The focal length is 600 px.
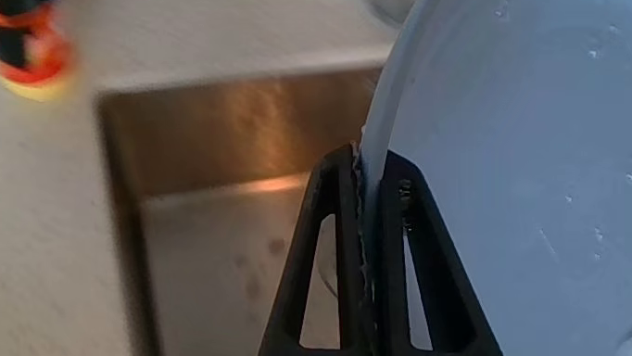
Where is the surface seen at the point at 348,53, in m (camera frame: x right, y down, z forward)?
(0.026, -0.101, 0.494)

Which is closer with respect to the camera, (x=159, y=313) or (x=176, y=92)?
(x=176, y=92)

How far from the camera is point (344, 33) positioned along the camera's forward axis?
1.637 ft

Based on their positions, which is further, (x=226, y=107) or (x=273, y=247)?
(x=273, y=247)

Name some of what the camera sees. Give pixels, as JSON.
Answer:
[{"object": "blue plate", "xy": [614, 159]}]

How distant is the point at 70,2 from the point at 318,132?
0.246 metres

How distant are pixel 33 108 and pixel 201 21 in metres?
0.143

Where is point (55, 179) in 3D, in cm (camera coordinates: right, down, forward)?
(-17.3, 0.1, 39.6)

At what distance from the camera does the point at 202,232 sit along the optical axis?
2.063 feet

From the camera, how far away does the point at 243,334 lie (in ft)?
1.959

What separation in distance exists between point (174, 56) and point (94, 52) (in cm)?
5.8

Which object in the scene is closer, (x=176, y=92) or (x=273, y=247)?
(x=176, y=92)

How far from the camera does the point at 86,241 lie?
1.264 ft

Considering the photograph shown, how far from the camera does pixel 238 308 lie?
1.988 ft

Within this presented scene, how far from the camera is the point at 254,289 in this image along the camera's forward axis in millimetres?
617

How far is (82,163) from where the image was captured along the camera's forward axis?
1.331ft

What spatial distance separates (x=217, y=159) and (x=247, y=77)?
13.5 cm

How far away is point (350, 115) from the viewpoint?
572mm
